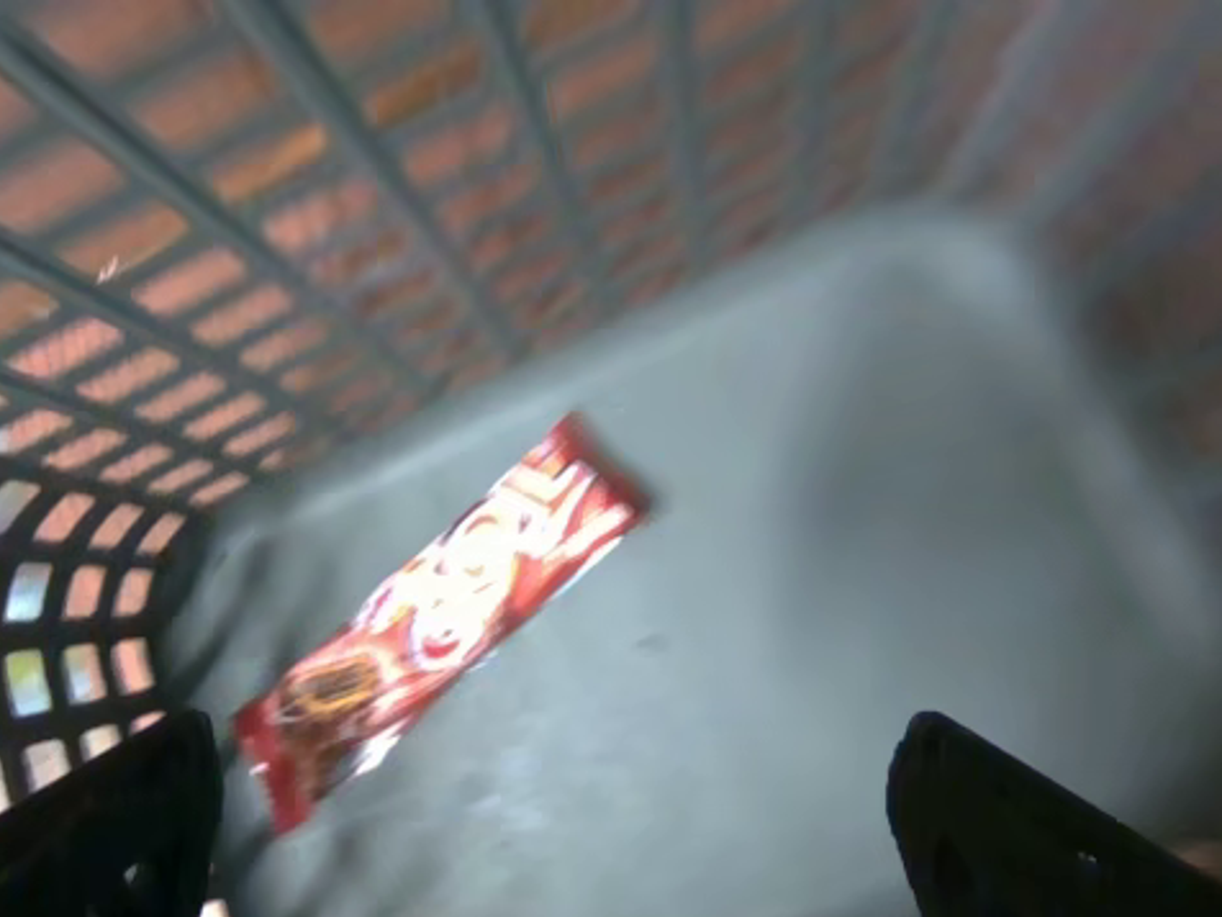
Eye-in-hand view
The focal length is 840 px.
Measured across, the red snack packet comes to 4.5 cm.
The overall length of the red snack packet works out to 16.8 cm.
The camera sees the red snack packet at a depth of 29.3 cm.
